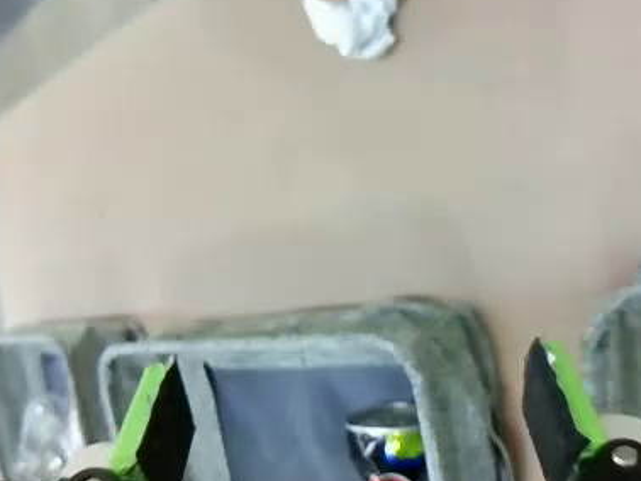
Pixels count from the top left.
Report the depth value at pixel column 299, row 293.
43.0 cm
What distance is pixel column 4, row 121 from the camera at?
76.3 cm
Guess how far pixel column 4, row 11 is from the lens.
279.9 cm
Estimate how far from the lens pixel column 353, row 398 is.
40.1 cm
